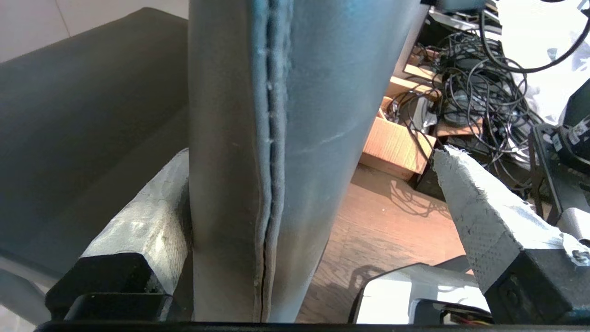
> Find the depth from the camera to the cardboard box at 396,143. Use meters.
That's 0.967 m.
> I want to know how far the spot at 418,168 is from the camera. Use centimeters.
Approximately 94.5 cm.
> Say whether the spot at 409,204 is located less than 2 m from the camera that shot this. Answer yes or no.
yes
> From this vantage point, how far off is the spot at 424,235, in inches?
I'd say 39.3 in.
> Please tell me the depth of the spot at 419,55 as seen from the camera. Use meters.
It's 1.157 m away.
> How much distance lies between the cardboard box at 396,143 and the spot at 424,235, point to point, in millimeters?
It's about 324 mm.
